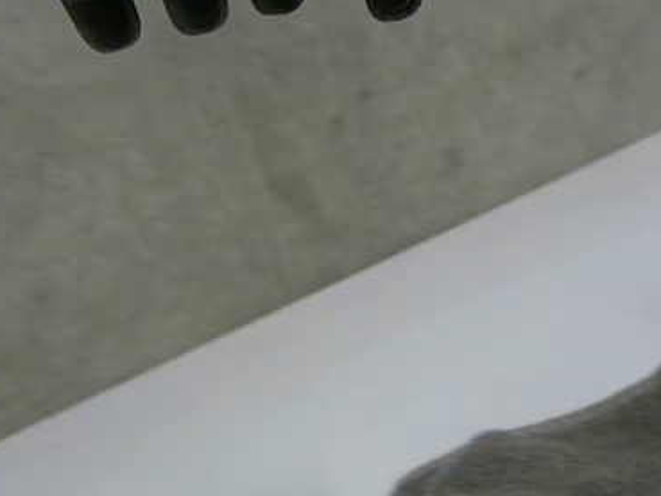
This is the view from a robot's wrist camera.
The camera sees the surface at column 506, row 278 at a depth of 60.7 cm.
The camera sees the surface at column 622, row 371 at a depth of 43.7 cm.
The camera sees the surface at column 518, row 174 at a depth of 79.1 cm.
